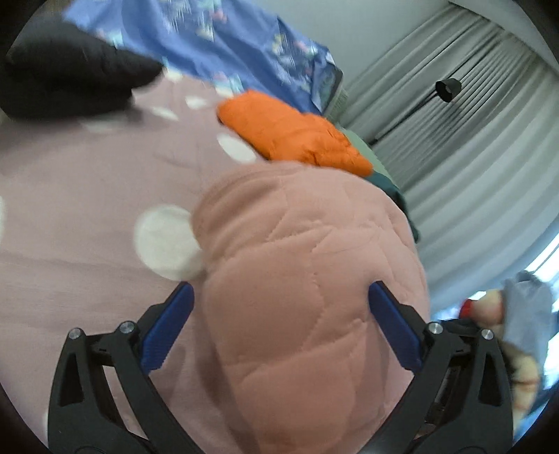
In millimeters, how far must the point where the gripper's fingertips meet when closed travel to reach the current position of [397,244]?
86

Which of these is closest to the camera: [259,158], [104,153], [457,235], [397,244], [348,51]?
[397,244]

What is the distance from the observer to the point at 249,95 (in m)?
0.503

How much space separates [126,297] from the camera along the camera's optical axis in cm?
13.1

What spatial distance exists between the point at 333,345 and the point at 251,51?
105.9 cm

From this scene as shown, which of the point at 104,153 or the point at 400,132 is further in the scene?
the point at 400,132

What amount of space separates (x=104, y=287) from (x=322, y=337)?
16.1 centimetres

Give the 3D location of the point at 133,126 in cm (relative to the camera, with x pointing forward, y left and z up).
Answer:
(22.6, 20.2, 13.1)

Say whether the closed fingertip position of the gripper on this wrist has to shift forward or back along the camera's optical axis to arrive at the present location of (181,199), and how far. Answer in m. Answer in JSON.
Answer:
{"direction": "forward", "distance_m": 0.091}

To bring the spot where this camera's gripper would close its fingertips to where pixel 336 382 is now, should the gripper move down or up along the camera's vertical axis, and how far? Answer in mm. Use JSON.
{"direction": "down", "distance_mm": 43}

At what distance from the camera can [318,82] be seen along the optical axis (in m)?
1.002

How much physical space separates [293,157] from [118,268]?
29.1cm

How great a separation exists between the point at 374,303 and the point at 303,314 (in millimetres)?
38

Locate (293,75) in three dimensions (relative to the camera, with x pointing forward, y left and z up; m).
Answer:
(0.915, -0.071, 0.747)

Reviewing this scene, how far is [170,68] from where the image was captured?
56.0 centimetres

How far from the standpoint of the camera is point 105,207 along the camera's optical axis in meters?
0.154

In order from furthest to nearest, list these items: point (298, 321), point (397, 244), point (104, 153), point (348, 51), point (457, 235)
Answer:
point (348, 51), point (457, 235), point (104, 153), point (397, 244), point (298, 321)

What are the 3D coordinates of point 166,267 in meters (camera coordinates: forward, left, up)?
(0.170, 0.101, -0.041)

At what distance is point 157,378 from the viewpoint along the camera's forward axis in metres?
0.099

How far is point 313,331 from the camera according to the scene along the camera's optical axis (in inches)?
3.72

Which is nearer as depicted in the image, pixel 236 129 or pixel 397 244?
pixel 397 244

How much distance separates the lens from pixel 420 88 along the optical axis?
0.961 metres

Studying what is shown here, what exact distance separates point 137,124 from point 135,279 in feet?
0.737

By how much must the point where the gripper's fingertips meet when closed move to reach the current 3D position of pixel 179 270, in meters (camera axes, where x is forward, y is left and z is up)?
(0.044, 0.090, -0.009)

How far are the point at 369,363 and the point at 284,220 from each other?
0.093m

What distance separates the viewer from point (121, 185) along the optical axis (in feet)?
0.583

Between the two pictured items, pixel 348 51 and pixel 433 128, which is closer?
pixel 433 128
